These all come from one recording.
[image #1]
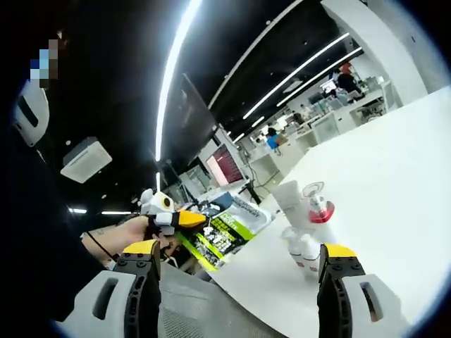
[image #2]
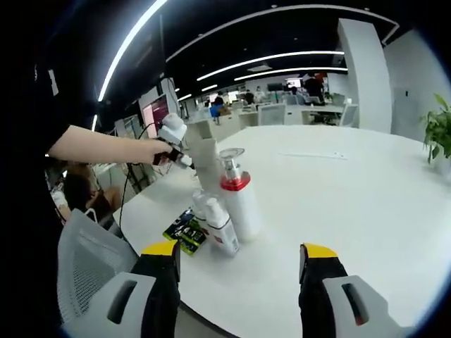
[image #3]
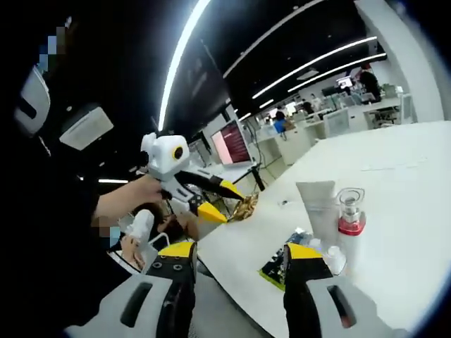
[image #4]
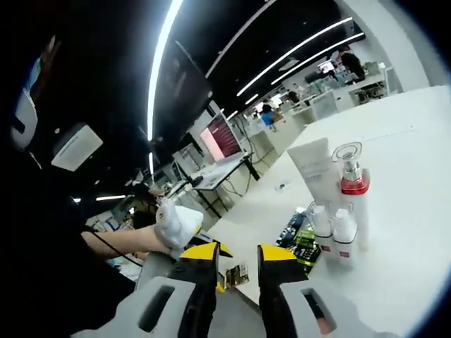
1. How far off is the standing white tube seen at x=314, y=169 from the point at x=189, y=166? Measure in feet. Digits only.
17
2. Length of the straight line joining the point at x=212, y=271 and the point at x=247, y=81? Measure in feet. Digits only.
18
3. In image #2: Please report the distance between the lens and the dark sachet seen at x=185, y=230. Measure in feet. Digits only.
1
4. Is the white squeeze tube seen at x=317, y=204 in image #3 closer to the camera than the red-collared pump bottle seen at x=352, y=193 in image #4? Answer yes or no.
No.
